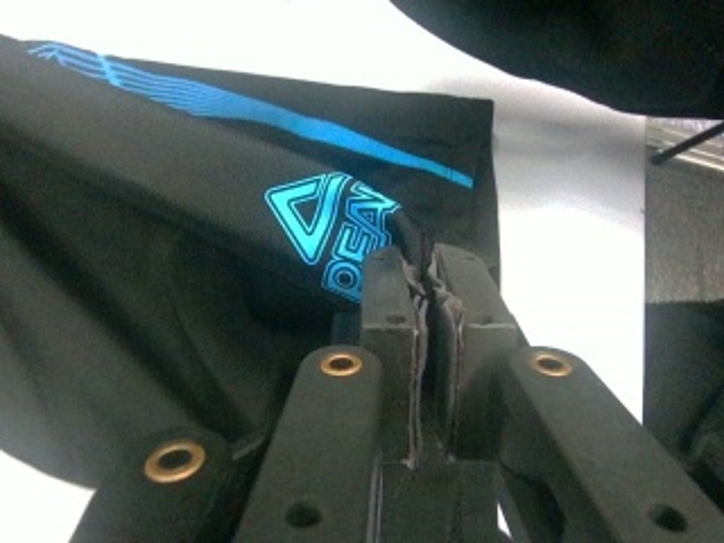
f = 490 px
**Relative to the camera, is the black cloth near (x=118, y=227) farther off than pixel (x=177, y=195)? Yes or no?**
Yes.

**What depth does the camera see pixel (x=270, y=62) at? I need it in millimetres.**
289

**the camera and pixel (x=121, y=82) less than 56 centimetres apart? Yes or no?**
Yes.

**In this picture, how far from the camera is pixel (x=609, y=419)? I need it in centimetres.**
6.0

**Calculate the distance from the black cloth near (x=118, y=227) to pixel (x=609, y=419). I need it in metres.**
0.200

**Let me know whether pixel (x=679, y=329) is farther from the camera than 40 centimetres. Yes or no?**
No.

